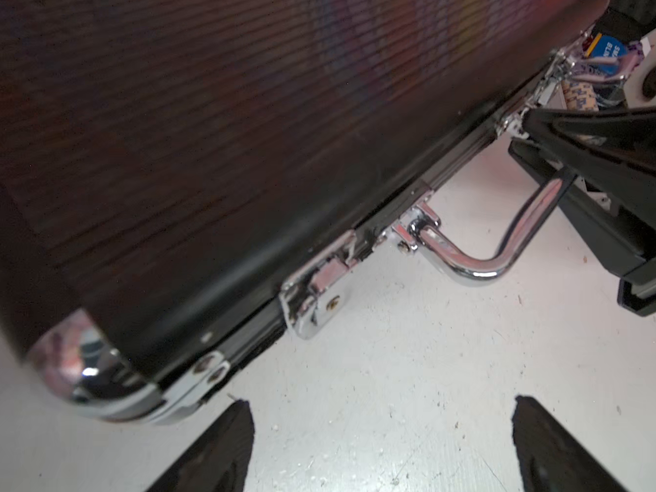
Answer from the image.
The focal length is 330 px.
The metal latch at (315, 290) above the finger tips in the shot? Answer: yes
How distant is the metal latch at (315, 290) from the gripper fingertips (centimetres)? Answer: 3.9
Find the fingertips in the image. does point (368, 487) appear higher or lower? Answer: lower
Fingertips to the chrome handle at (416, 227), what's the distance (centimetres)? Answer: 6.2
